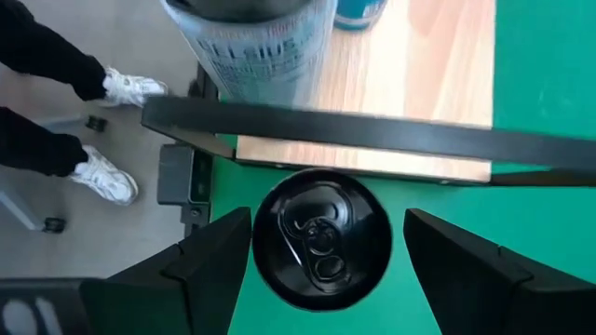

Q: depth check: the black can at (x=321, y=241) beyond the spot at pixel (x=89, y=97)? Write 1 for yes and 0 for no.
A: 0
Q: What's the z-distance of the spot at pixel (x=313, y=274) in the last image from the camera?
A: 10.8 centimetres from the camera.
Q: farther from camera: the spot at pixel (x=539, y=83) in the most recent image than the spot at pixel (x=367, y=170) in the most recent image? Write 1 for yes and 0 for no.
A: 1
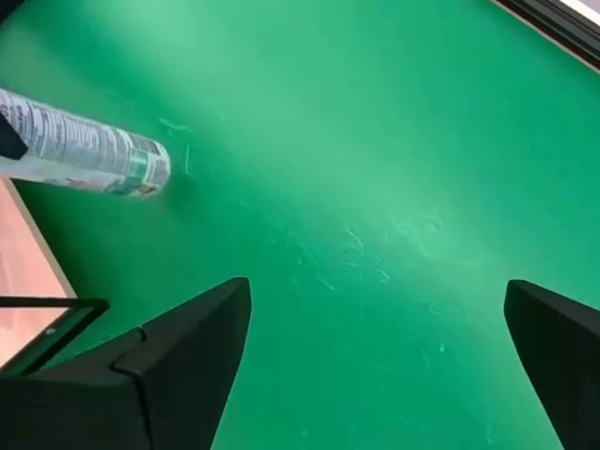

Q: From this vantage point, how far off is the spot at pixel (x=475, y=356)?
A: The spot at pixel (x=475, y=356) sits about 30.5 centimetres away.
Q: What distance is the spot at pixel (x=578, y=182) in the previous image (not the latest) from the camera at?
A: About 15.9 centimetres.
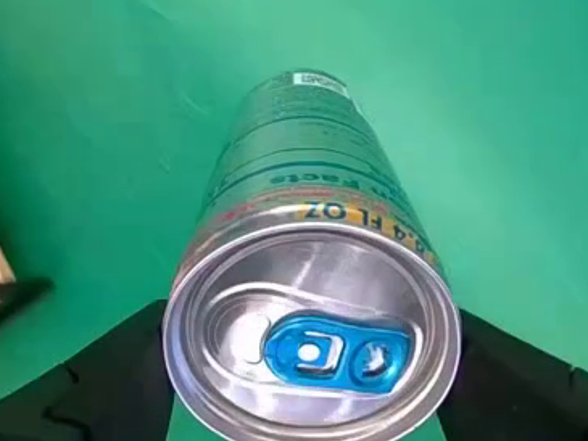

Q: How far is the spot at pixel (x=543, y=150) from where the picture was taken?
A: About 29.6 centimetres.
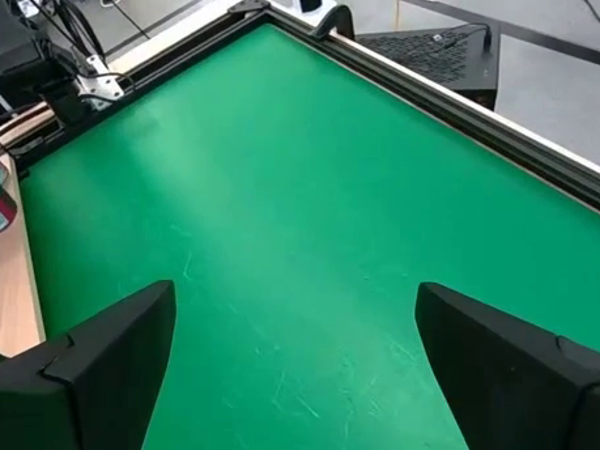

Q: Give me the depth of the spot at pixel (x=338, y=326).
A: That's 37.9 centimetres.
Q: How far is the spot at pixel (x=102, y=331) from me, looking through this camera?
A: Depth: 7.1 centimetres.
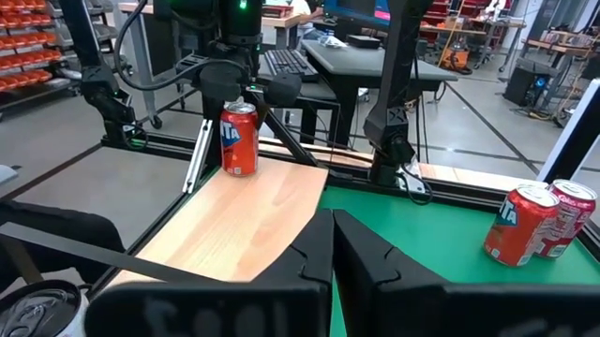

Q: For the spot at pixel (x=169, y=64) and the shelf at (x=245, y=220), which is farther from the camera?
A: The spot at pixel (x=169, y=64), by depth.
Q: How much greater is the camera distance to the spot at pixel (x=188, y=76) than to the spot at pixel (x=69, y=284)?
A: The spot at pixel (x=188, y=76) sits 20.8 centimetres further back.
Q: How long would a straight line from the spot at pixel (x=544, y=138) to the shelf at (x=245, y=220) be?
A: approx 414.5 centimetres
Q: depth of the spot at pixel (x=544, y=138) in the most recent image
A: The spot at pixel (x=544, y=138) in the most recent image sits about 343.9 centimetres away.
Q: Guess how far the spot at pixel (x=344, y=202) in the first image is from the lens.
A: 11.5 centimetres.
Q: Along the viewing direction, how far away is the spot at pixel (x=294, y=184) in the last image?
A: Roughly 55.3 centimetres.
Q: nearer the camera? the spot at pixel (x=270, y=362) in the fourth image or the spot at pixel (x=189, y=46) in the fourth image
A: It looks like the spot at pixel (x=270, y=362) in the fourth image is nearer.
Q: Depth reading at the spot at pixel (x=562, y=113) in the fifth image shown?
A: It's roughly 393.2 centimetres from the lens.
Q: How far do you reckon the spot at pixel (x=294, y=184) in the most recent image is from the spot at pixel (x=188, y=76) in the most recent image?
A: ~24.8 centimetres
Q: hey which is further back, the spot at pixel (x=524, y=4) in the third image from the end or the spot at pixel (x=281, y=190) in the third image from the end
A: I think the spot at pixel (x=524, y=4) in the third image from the end.
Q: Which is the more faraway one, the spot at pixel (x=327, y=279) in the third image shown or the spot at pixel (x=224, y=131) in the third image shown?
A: The spot at pixel (x=224, y=131) in the third image shown sits farther back.
